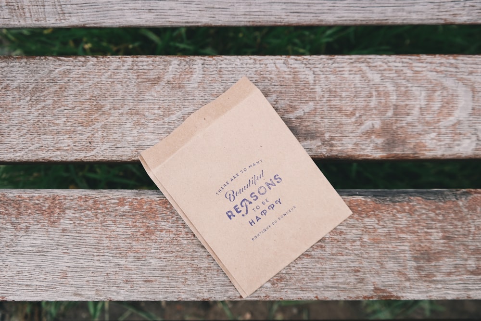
1. The kraft paper envelope at (245, 185) width (cm)?
12.0cm or so.
